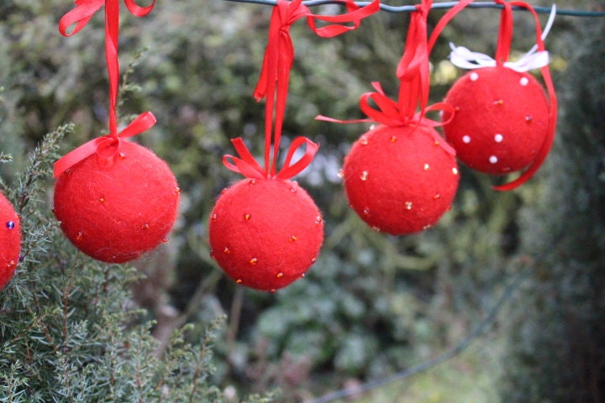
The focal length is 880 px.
Query: What is the true 3D distance from the red christmas bauble at 118,205 to the ribbon tail at 342,121? Reply in plain English.
Result: From the red christmas bauble at 118,205 to the ribbon tail at 342,121 it is 172 mm.
Query: How long would a straight line from the red ribbon loop at 104,145 to the white ribbon at 488,61 be? Reply in plain English.
Result: The vector from the red ribbon loop at 104,145 to the white ribbon at 488,61 has a length of 282 mm.
Query: What is the depth value of the point at 2,300? Reply in plain English.
Result: From the viewpoint of this photo, the point at 2,300 is 532 mm away.
Query: distance from camera to the white ribbon at 488,61? Reply in plain English.
Result: The distance between the lens and the white ribbon at 488,61 is 632 mm.
Query: Say the depth of the red ribbon loop at 104,145. Reply in plain English.
Result: Looking through the camera, the red ribbon loop at 104,145 is about 516 mm away.
Query: How far off is the ribbon tail at 342,121 from whoever took this picture? Reply in plain English.
Result: Seen from the camera, the ribbon tail at 342,121 lies at a depth of 599 mm.
Query: Report the point-to-point distance between the point at 478,106 and the point at 391,125. Reply in plain English.
Result: Between the point at 478,106 and the point at 391,125, the distance is 66 mm.
Query: how far away is the red christmas bauble at 118,205 from the camera in this shot
Reply in plain English.
Result: The red christmas bauble at 118,205 is at a depth of 504 mm.
